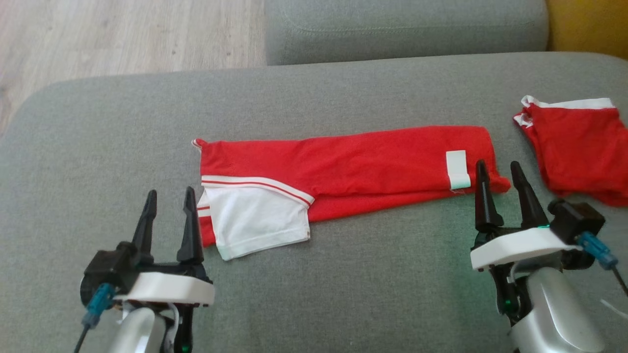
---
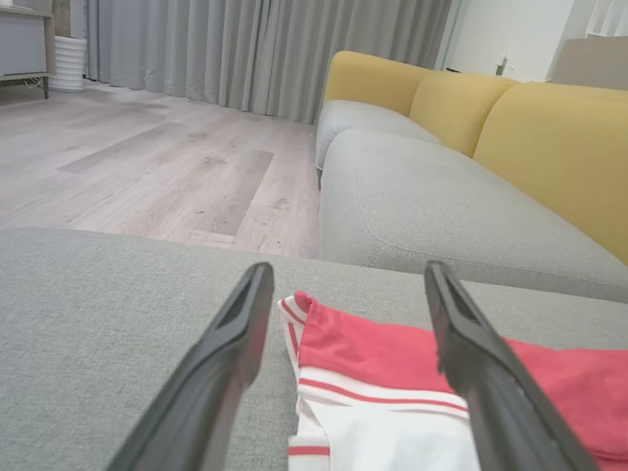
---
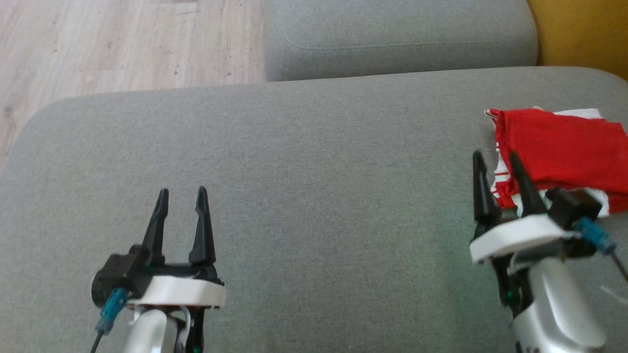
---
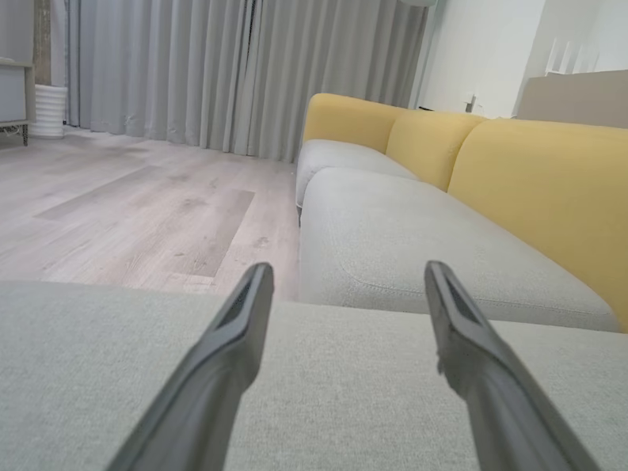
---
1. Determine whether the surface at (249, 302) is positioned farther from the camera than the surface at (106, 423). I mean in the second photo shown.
no
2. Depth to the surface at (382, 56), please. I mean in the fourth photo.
around 3.5 meters
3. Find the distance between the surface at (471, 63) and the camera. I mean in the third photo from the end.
around 2.6 meters
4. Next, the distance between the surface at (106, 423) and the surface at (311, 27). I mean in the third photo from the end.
around 3.7 meters
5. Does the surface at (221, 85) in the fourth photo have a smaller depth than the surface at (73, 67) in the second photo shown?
no
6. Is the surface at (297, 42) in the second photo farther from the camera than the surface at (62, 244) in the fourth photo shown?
yes
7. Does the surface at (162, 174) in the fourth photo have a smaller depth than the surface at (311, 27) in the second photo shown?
yes
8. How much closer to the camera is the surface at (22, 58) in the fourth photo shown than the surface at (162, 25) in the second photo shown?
0.6 meters
